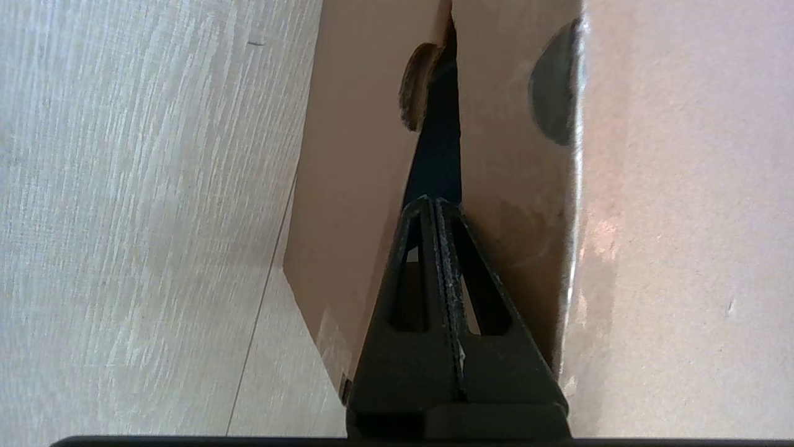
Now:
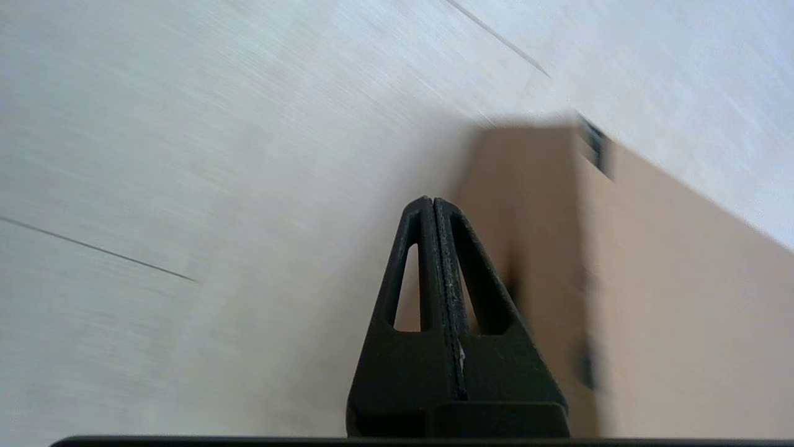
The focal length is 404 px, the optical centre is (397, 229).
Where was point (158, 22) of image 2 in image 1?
out of view
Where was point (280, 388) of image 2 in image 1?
[70, 225]
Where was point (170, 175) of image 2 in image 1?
out of view
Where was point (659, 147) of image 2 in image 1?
out of view
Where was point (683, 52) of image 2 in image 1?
out of view
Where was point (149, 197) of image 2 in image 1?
out of view
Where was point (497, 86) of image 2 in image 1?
out of view
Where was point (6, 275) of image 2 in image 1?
out of view
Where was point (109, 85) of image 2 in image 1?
out of view
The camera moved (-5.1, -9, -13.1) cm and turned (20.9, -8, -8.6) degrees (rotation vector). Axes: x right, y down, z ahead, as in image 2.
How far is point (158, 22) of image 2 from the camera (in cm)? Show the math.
Same point in image 1: out of view, so can't triangulate
Depth by eye ≈ 28.3 cm
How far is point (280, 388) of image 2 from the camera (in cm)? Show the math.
Same point in image 1: (70, 225)
Lens distortion: small
Corrected for the turn = (70, 225) rotated by (-20.9, 8, 8.6) degrees = (137, 327)
Disparity in x = 137 - 280 = -143 px
Pixels from centre = 137 - 397 = -260 px
Depth = (focal length × move right - pixels from centre × move ahead) / disparity = (404 × (-5.1) - (-260) × (-13.1)) / (-143) = (-2060.4 - 3406) / (-143) = -5466.4 / (-143) = 38.2 cm
